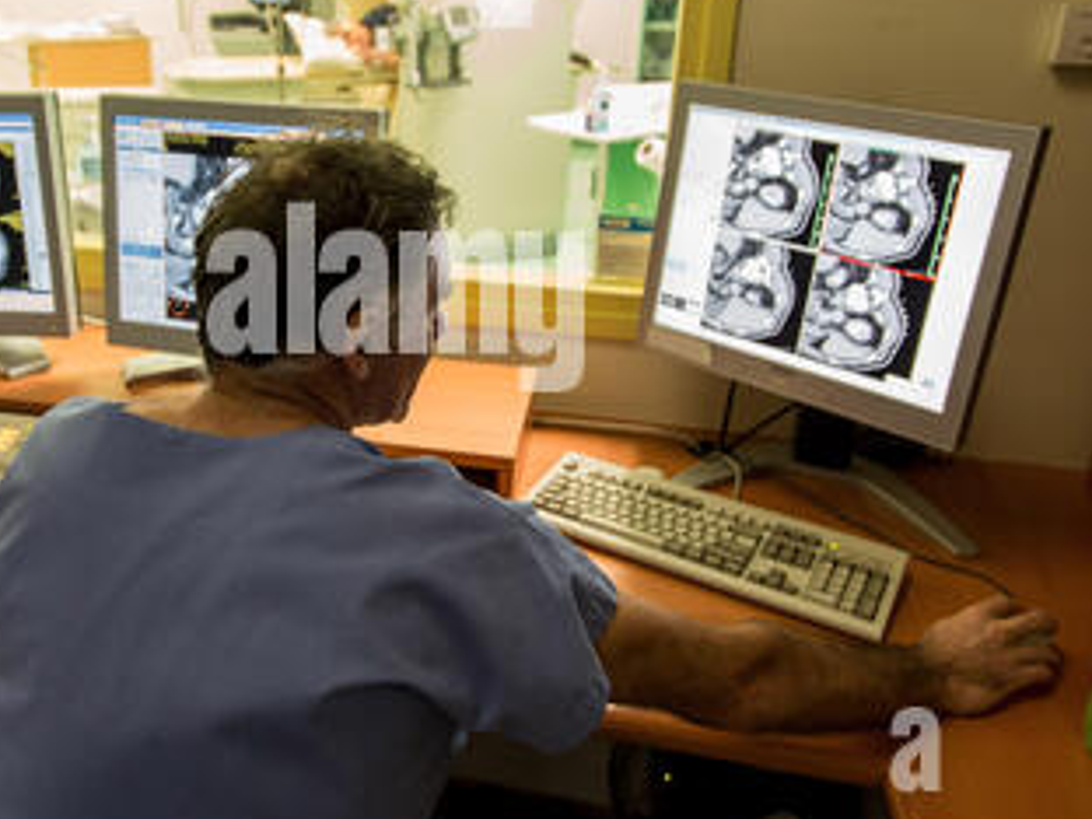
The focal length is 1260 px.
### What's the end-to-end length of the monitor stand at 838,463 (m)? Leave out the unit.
0.37

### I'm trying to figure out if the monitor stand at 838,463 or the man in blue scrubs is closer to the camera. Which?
man in blue scrubs

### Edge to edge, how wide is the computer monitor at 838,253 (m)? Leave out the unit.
0.39

